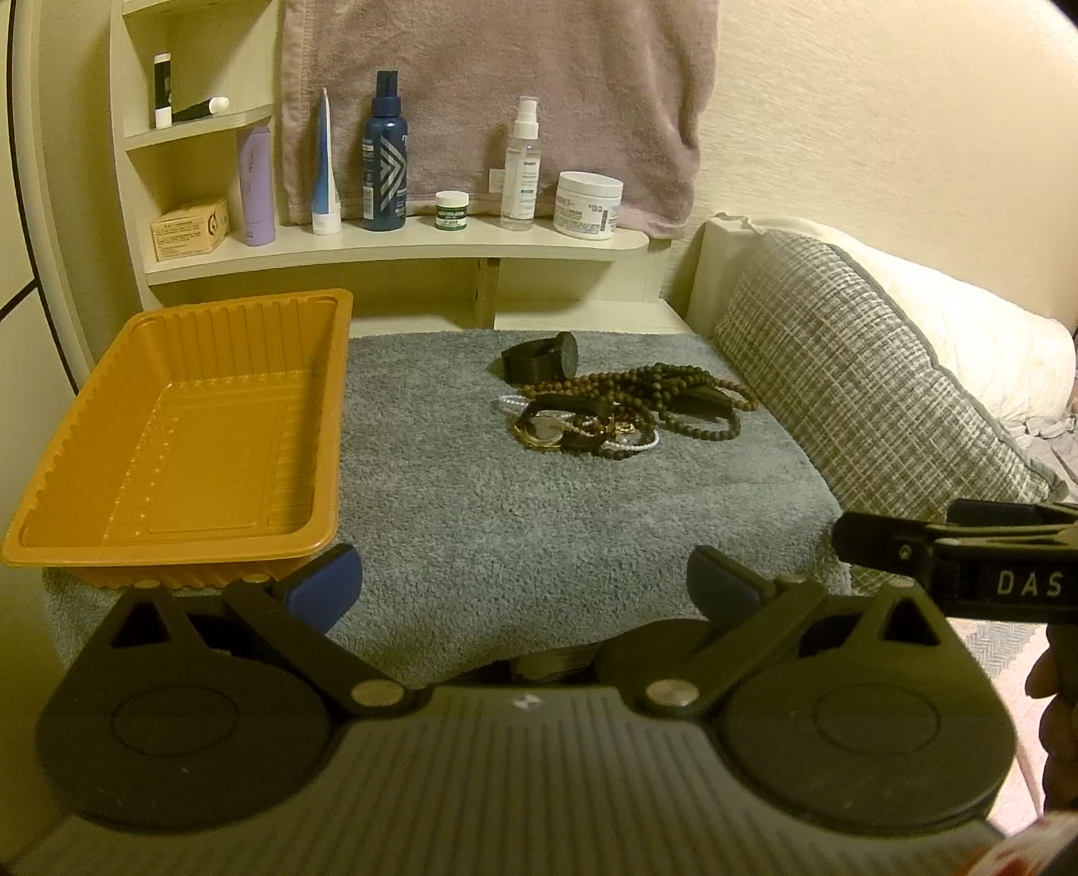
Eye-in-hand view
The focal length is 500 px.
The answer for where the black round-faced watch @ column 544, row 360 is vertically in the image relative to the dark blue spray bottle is down.
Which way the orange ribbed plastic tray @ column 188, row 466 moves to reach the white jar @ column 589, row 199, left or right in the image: right.
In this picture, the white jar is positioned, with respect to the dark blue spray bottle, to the right.
